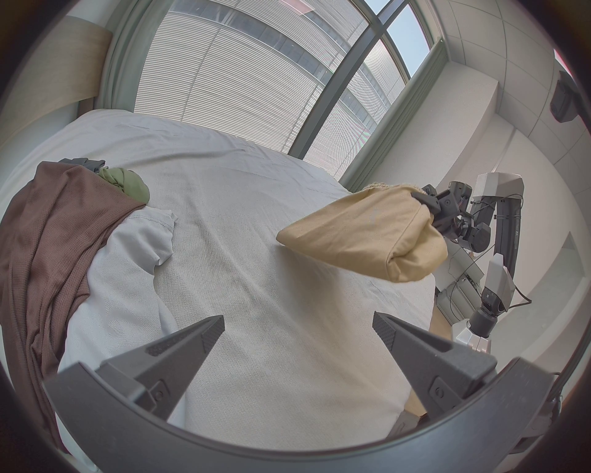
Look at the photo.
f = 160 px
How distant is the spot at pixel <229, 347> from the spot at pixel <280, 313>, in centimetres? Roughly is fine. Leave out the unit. 9
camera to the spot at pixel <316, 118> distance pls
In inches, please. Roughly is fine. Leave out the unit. 47
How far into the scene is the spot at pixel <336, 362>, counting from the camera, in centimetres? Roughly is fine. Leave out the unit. 20
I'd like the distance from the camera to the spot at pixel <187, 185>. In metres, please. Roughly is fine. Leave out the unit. 0.33
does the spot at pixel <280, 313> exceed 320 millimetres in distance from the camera No.
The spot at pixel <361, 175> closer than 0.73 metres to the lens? No.
